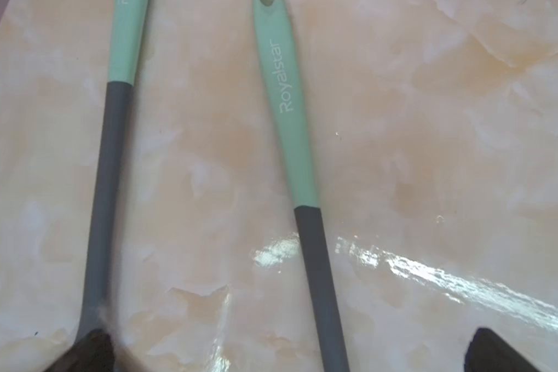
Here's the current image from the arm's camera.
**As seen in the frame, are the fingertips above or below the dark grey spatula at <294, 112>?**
below

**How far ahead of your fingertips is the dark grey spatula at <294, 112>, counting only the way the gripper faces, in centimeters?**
9.7

